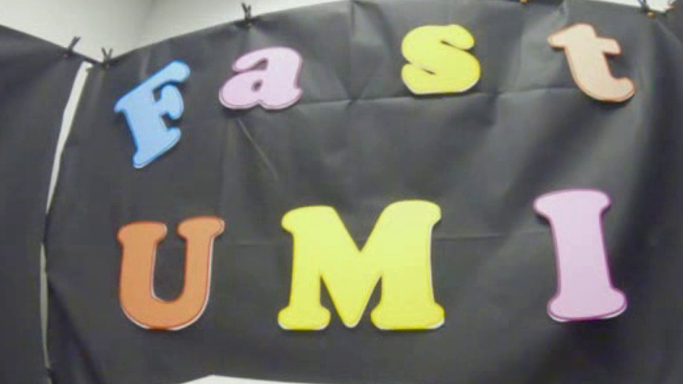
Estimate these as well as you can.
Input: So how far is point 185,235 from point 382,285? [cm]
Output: ~48.7 centimetres
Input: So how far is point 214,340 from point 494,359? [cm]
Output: ~60.5 centimetres
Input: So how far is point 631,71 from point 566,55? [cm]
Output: ~17.6 centimetres
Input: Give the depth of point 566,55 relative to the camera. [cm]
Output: ~89.2 centimetres
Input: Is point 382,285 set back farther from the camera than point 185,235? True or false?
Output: false
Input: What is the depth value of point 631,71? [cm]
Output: ~84.0 centimetres
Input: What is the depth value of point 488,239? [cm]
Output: ~80.6 centimetres
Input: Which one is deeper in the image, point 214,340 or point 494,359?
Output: point 214,340
